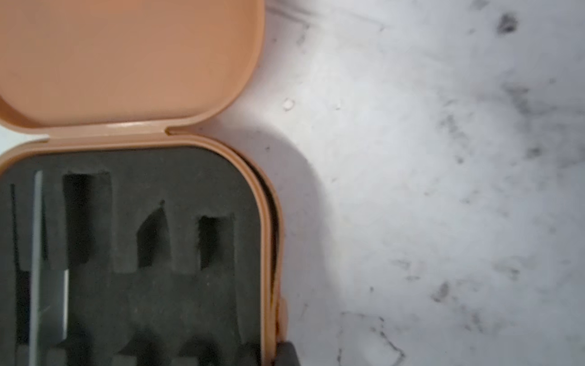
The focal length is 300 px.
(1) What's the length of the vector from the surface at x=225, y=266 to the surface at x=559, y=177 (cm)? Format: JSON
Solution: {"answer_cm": 11.0}
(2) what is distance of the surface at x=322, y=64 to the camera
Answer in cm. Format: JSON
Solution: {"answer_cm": 10.8}
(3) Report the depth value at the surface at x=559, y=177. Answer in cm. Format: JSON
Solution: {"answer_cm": 10.6}
